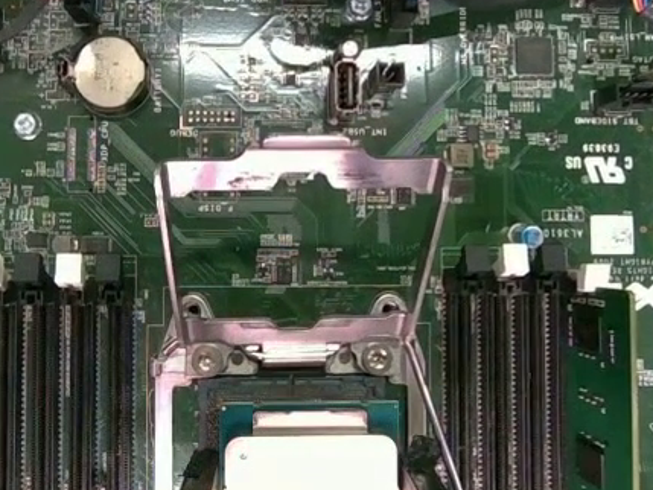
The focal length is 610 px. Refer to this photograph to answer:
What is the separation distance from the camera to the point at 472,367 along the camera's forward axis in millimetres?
175

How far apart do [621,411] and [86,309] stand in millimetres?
139

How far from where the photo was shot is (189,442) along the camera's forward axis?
16.3 centimetres

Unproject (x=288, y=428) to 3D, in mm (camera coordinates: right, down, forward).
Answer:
(-10, 46, 152)

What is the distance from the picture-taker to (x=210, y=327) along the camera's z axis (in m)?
0.16

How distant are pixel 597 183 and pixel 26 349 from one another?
0.17 meters

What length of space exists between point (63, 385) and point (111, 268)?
0.04m

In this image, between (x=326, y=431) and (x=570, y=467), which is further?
(x=570, y=467)

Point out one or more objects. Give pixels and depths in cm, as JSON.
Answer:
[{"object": "RAM stick", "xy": [595, 411], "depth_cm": 16.2}]

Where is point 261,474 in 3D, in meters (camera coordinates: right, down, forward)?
(-0.016, 0.055, 0.145)

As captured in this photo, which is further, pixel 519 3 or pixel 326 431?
pixel 519 3

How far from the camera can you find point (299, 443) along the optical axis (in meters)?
0.15

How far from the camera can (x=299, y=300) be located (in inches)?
6.79

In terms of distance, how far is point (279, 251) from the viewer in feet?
0.56

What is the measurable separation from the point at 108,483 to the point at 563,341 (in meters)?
0.13

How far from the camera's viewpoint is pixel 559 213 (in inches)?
7.18

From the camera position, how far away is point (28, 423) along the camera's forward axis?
160 millimetres
